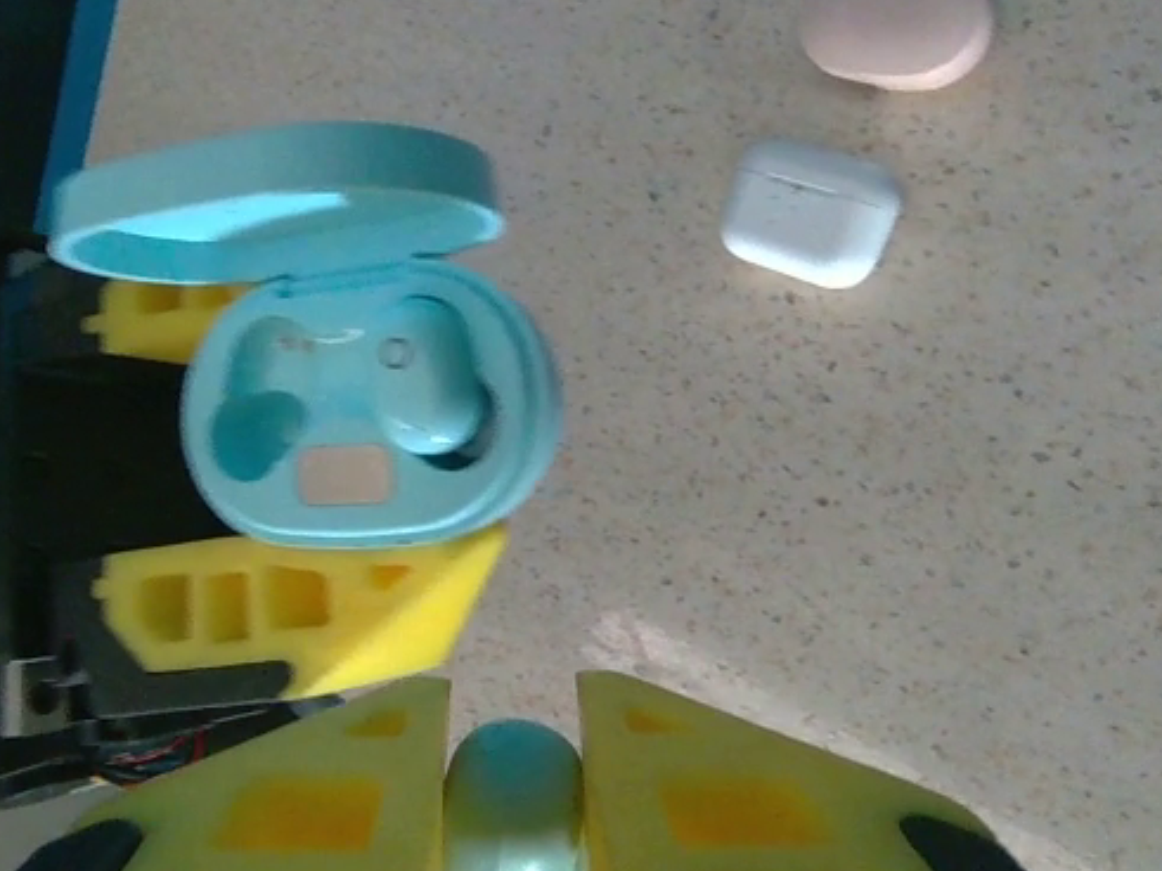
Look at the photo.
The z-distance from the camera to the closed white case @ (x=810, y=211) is 31.4 centimetres.
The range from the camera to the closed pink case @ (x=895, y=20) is 29.5 centimetres.
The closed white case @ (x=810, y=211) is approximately 5.7 centimetres in width.
